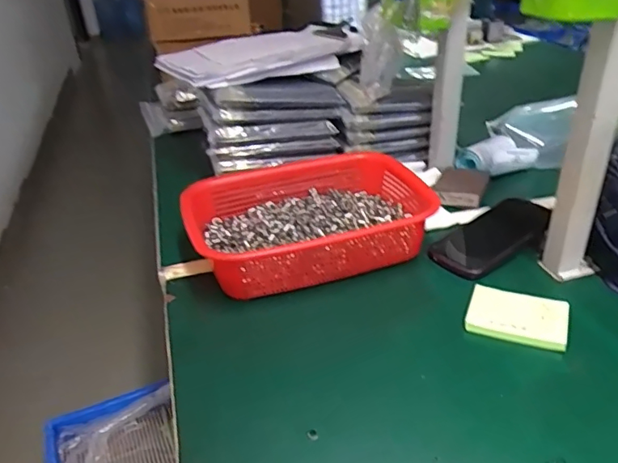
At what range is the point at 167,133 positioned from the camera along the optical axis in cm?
117.8

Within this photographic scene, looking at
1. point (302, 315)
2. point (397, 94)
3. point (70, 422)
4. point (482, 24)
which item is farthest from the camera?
point (482, 24)

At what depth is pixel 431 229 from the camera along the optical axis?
70.2cm

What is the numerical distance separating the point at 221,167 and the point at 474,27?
1.426 m

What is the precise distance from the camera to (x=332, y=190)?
73.5 centimetres

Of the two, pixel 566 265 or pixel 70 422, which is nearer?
pixel 566 265

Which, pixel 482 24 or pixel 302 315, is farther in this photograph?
pixel 482 24

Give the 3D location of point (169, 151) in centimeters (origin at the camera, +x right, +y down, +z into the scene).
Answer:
(-29.6, -16.9, 116.1)

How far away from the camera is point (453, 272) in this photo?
2.004 ft

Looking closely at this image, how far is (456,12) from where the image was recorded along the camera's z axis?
714mm

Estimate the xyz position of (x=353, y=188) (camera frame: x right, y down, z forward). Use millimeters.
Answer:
(64, -62, 761)

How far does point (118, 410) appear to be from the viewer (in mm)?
1192

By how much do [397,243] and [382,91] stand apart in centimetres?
30.4

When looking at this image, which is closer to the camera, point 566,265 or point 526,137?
point 566,265

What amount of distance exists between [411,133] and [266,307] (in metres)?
0.422

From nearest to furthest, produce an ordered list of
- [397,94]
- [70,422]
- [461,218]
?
[461,218]
[397,94]
[70,422]

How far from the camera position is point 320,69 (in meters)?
0.842

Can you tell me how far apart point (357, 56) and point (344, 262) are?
1.404 feet

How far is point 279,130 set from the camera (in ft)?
2.639

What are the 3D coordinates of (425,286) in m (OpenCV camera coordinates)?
(0.133, 0.064, 0.593)

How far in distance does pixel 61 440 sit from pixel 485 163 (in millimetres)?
1045

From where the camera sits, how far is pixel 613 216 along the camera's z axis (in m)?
0.541

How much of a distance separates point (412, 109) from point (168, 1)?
987 millimetres
